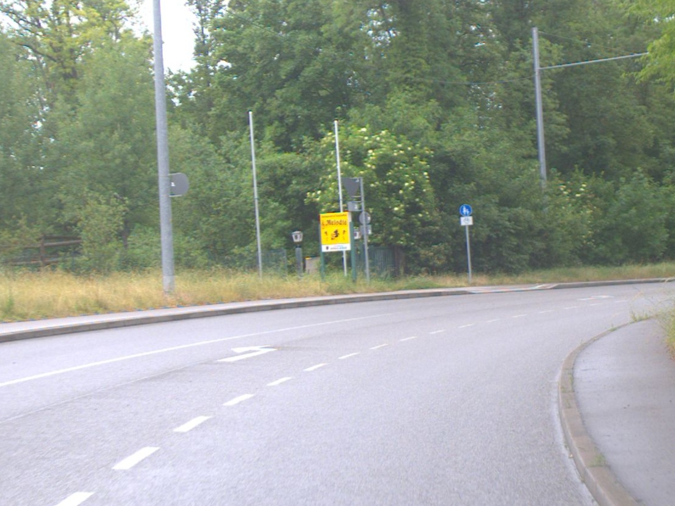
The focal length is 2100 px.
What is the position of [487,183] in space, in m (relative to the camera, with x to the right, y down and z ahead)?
(5.51, -2.52, 77.60)

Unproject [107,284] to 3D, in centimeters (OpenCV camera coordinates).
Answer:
(-547, 73, 4973)

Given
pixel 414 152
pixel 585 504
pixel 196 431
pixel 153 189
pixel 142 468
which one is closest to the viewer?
pixel 585 504

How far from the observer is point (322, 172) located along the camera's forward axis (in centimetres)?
7789

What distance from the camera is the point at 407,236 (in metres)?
76.4

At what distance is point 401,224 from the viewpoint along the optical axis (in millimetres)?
76509

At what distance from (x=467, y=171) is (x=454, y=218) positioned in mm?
2369

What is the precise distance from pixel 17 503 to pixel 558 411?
27.4 ft

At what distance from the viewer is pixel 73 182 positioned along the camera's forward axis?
5766 centimetres

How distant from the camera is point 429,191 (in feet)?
248

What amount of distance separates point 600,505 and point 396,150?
206 ft

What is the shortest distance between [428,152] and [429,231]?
9.44 feet

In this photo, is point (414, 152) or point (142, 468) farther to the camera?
point (414, 152)

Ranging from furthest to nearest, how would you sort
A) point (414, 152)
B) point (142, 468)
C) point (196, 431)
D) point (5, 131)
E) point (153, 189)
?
point (414, 152) > point (153, 189) > point (5, 131) > point (196, 431) > point (142, 468)

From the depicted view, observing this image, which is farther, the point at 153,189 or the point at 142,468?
the point at 153,189

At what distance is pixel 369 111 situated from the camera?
258 ft

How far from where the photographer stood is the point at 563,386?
2341cm

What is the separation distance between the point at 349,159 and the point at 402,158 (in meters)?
2.83

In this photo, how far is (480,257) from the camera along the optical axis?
79570mm

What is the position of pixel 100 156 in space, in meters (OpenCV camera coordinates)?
(-6.64, -2.68, 58.48)

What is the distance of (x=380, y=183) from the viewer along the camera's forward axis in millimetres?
75650

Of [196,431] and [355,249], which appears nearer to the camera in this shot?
[196,431]

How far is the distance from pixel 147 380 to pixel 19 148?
33034 millimetres
